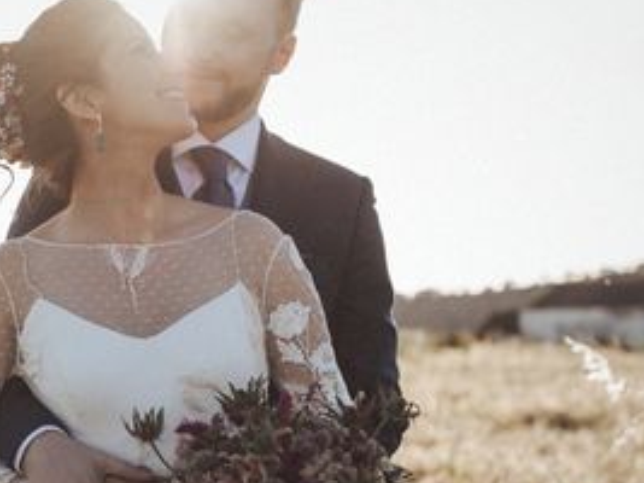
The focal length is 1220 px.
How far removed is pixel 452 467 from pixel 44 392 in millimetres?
7037

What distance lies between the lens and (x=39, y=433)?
3.06 metres

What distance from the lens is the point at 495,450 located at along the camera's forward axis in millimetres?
11037

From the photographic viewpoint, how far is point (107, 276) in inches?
128

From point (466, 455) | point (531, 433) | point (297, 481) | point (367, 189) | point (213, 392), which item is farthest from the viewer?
point (531, 433)

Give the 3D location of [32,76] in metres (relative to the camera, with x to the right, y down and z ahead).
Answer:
(-0.82, -0.47, 3.43)

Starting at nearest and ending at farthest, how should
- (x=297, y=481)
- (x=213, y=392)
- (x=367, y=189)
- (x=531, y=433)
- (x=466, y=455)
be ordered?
(x=297, y=481) → (x=213, y=392) → (x=367, y=189) → (x=466, y=455) → (x=531, y=433)

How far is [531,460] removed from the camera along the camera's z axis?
1030cm

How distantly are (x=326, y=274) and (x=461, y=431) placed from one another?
8945 millimetres

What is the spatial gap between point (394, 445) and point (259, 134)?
1526 mm

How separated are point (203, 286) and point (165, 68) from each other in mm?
618

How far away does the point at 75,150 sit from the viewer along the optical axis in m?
3.50

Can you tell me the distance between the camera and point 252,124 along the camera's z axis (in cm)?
415

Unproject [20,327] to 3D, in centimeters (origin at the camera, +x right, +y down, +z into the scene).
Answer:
(-82, 23, 326)

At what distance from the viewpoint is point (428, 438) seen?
1229cm

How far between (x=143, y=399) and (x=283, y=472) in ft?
2.11

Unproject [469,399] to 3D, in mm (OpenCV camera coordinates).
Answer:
(1869, 2026, 15757)

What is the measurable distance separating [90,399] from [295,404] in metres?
0.58

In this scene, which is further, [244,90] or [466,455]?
[466,455]

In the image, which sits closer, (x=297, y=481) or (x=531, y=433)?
(x=297, y=481)

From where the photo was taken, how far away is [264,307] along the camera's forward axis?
128 inches

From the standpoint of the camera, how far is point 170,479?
9.69ft
